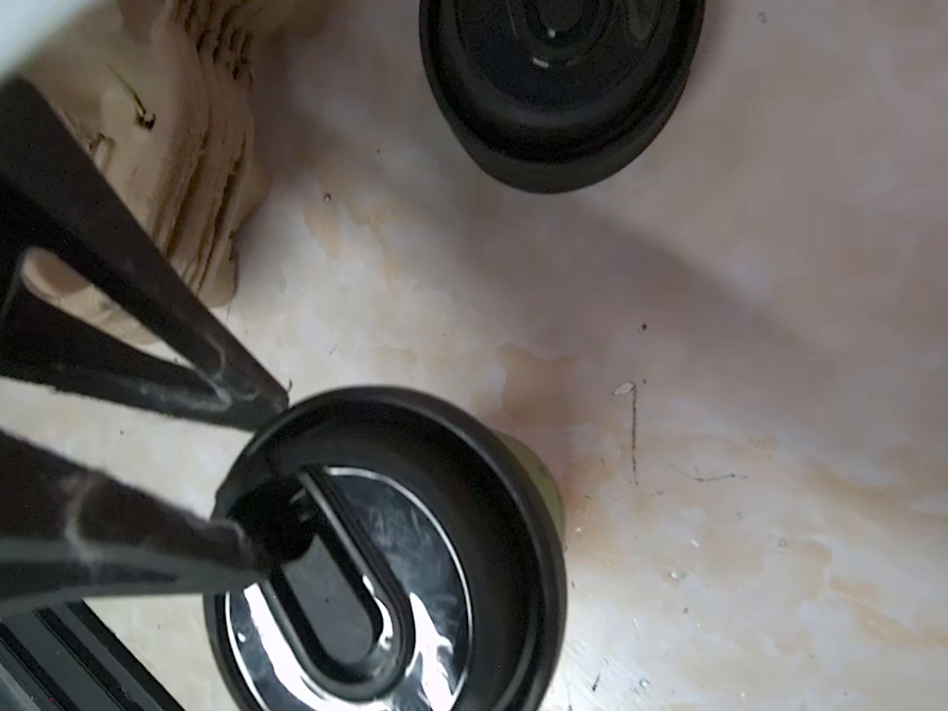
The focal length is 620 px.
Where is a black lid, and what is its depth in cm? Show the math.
Position in the image: (557, 9)
Edges: (423, 58), (691, 58)
Span in pixels = 691 − 423 = 268 px
True span ≈ 8.4 cm
Depth = focal length × true span ÷ span in pixels = 620 × 8.4 ÷ 268 = 19.4 cm
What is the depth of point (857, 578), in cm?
20.0
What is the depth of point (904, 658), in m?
0.197
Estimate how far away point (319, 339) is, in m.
0.265
